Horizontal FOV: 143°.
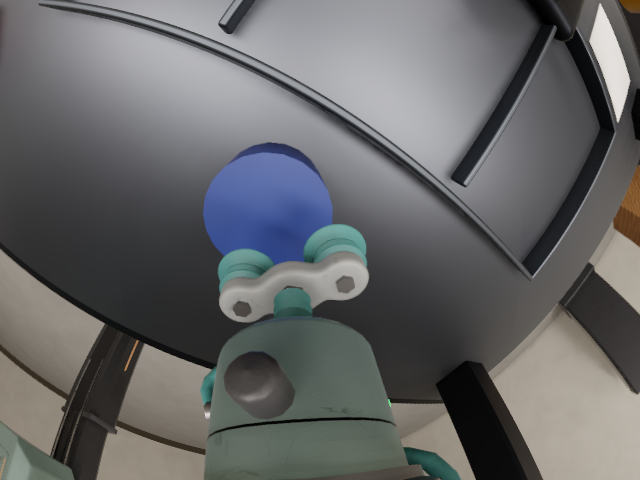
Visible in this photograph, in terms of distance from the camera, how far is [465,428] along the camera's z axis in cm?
33.2

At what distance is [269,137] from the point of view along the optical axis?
0.623ft

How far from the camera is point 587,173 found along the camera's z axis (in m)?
0.224

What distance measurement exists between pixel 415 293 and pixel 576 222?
0.344 m

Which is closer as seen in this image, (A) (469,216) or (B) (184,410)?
(A) (469,216)

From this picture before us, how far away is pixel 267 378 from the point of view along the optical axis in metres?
0.039

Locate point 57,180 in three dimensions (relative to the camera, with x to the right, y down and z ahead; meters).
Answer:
(-0.283, -0.064, 0.166)

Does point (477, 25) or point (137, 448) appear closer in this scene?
point (477, 25)

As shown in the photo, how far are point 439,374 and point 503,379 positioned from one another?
358.7 cm

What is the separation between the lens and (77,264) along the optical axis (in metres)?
0.217

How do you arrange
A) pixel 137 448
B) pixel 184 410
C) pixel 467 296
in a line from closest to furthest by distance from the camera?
pixel 467 296 < pixel 184 410 < pixel 137 448

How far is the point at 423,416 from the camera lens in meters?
2.910

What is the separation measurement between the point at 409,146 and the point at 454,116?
5.6 centimetres

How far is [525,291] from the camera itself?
341 millimetres

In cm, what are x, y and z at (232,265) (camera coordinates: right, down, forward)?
(-4.3, 1.3, 12.0)

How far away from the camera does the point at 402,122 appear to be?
0.195 meters

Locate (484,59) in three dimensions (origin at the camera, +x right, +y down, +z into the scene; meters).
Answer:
(0.157, -0.173, 0.166)

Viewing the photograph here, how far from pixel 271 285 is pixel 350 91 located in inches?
6.34

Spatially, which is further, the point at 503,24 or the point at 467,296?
the point at 467,296

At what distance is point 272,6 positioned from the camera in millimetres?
136

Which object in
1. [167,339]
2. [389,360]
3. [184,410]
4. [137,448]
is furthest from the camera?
[137,448]

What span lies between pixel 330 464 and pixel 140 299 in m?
0.312

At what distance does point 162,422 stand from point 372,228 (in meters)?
3.848
